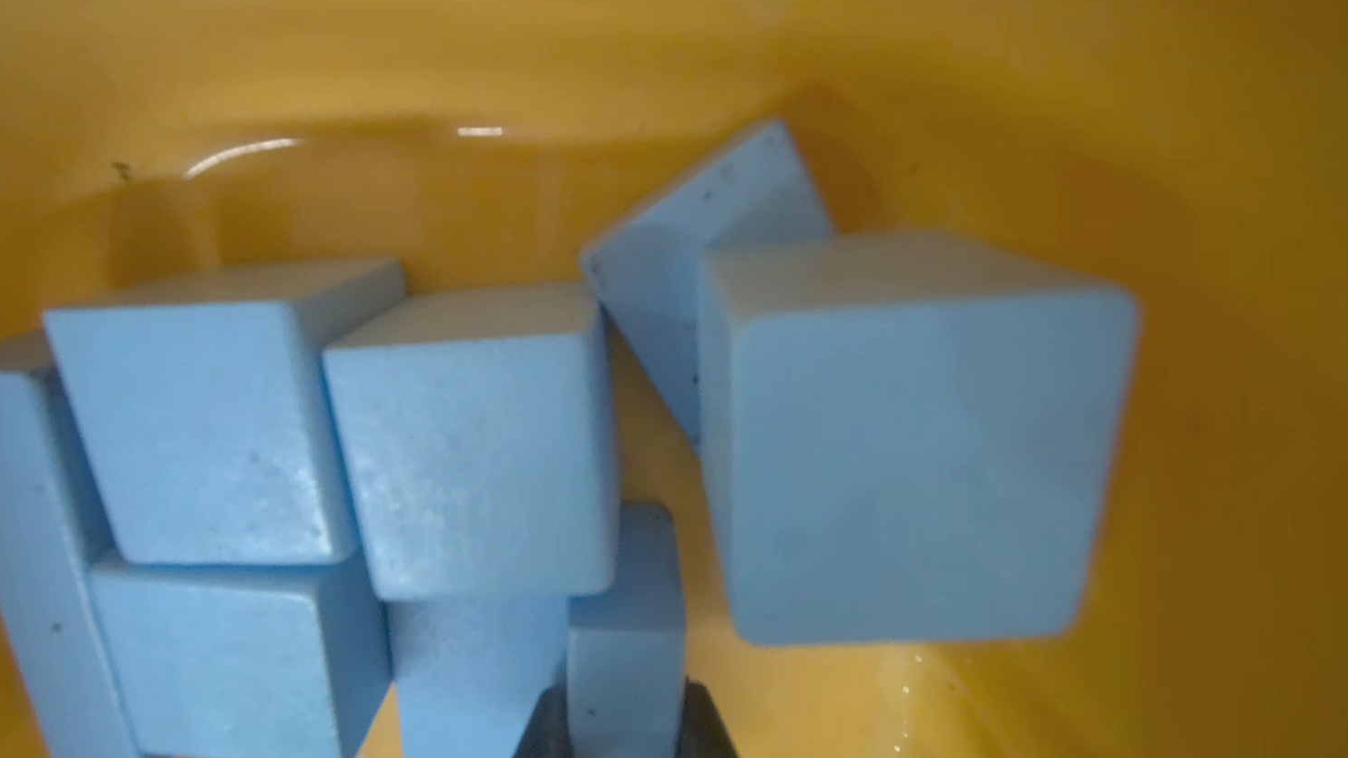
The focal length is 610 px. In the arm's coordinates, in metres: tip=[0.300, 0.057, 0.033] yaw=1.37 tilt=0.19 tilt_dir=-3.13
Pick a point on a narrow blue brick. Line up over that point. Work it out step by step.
Narrow blue brick: at (740, 199)
Where the gripper would land: (627, 706)
Offset right in the image: about 0.013 m
Offset up in the image: about 0.072 m
Image right, in the arm's axes = (cos(yaw), sin(yaw)) = (cos(1.37), sin(1.37)) = (0.199, 0.980)
Image up, in the arm's axes = (-sin(yaw), cos(yaw)) = (-0.980, 0.199)
Move = offset right * image right + offset up * image up = 0.013 * (0.199, 0.980) + 0.072 * (-0.980, 0.199) = (-0.068, 0.027) m
Goal = tip + move = (0.300, 0.057) + (-0.068, 0.027) = (0.232, 0.084) m
Distance to move = sqrt((-0.068)^2 + 0.027^2) = 0.073 m
Lined up before the move (within 0.02 m)? 0.073 >= 0.02, so no
